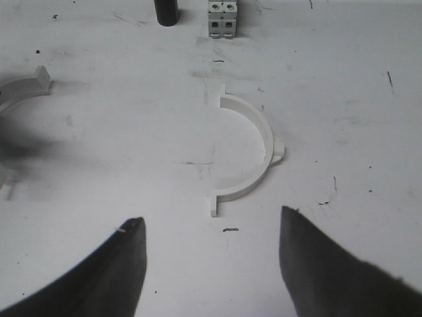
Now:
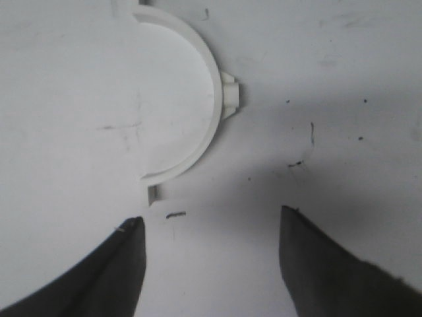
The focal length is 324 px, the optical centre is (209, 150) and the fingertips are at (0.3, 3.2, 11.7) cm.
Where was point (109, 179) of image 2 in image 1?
[184, 196]
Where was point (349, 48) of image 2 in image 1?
[355, 135]
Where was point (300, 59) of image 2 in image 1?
[323, 138]
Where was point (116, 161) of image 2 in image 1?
[191, 185]
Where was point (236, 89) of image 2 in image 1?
[282, 144]
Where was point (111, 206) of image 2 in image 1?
[182, 216]
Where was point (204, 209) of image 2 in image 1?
[252, 227]
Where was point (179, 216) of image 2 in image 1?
[233, 231]
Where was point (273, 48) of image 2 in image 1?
[305, 129]
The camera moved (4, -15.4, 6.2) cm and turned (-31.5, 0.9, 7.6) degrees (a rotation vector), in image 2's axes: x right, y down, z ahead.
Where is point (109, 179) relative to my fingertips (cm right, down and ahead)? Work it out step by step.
Same point in image 1: (184, 196)
Lens distortion: small
Without the rotation = (184, 196) rotated by (31.5, -0.9, -7.6) degrees = (171, 14)
Disparity in y = 14 - 179 = -165 px
Pixels from centre = 14 - 150 = -136 px
Depth = (focal length * move down - pixels from centre * move ahead) / disparity = (324 * (-15.4) - (-136) * 6.2) / (-165) = (-4989.6 - (-843.2)) / (-165) = -4146.4 / (-165) = 25.1 cm
Right of the camera = (x - centre x) * depth / focal length = (109 - 209) * 25.1 / 324 = -7.7 cm
Down from the camera = (y - centre y) * depth / focal length = (179 - 150) * 25.1 / 324 = 2.2 cm
From the fingertips = (right, down, depth) - fingertips = (-7.7, 2.2, 25.1) - (0.3, 3.2, 11.7) = (-8.0, -1.0, 13.4) cm
If I closed now, would that point be between the fingertips? no
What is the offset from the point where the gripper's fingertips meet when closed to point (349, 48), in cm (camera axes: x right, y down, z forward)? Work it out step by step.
Same point in image 1: (355, 135)
Lens distortion: small
Without the rotation = (355, 135) rotated by (31.5, -0.9, -7.6) degrees = (364, -94)
Disparity in y = -94 - 48 = -142 px
Pixels from centre = -94 - 150 = -244 px
Depth = (focal length * move down - pixels from centre * move ahead) / disparity = (324 * (-15.4) - (-244) * 6.2) / (-142) = (-4989.6 - (-1512.8)) / (-142) = -3476.8 / (-142) = 24.5 cm
Right of the camera = (x - centre x) * depth / focal length = (349 - 209) * 24.5 / 324 = 10.6 cm
Down from the camera = (y - centre y) * depth / focal length = (48 - 150) * 24.5 / 324 = -7.7 cm
From the fingertips = (right, down, depth) - fingertips = (10.6, -7.7, 24.5) - (0.3, 3.2, 11.7) = (10.3, -10.9, 12.8) cm
If I closed now, would that point be between the fingertips? no
